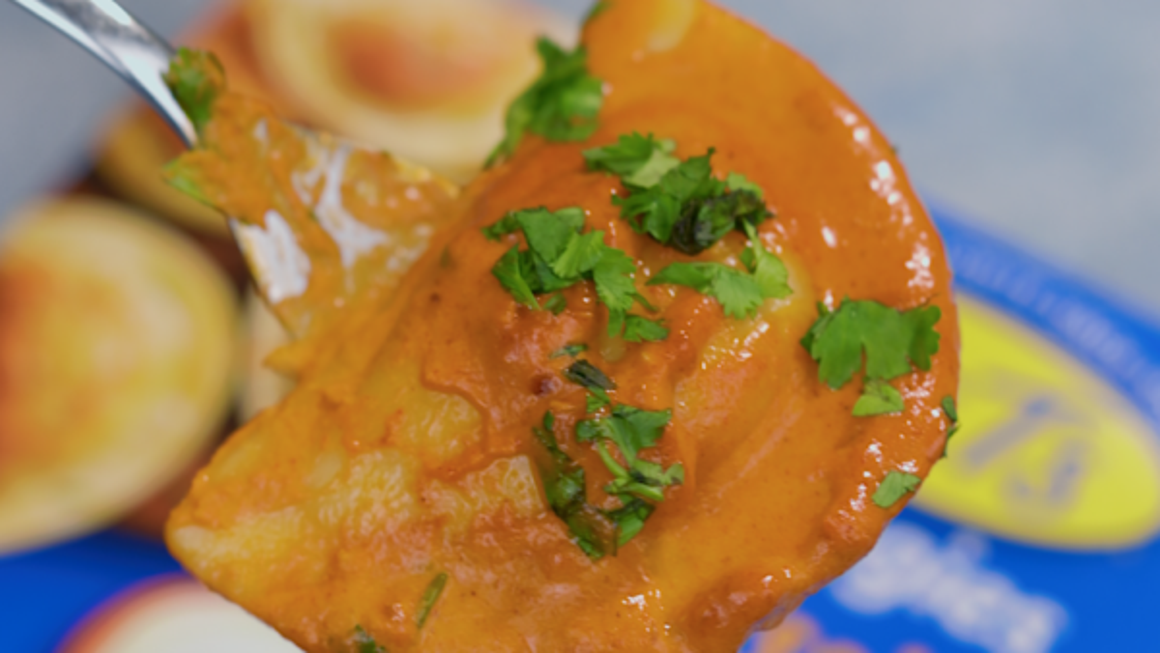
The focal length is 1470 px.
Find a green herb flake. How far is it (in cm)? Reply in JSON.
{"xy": [565, 263], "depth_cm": 13.0}
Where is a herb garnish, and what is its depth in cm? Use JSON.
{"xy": [677, 194], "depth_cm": 13.5}
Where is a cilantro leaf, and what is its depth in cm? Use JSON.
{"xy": [573, 497], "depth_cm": 12.9}
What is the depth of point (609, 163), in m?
0.138
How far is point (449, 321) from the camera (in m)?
0.135
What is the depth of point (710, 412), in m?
0.132
